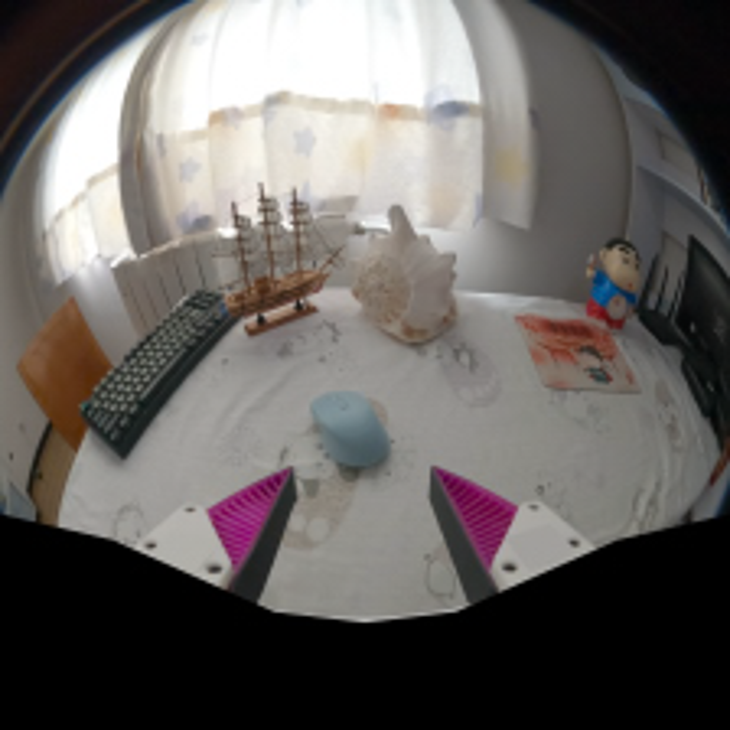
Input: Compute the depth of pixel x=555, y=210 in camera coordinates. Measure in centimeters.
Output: Roughly 59.2 centimeters from the viewpoint.
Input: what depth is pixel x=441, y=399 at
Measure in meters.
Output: Maybe 0.342 meters.
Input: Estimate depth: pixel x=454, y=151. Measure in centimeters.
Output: The depth is 44.2 centimeters.
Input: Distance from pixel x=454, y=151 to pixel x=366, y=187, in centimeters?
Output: It comes to 22.3 centimeters.
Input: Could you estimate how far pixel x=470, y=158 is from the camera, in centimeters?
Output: Approximately 44.6 centimeters.
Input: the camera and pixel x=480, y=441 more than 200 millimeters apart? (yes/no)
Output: Yes.
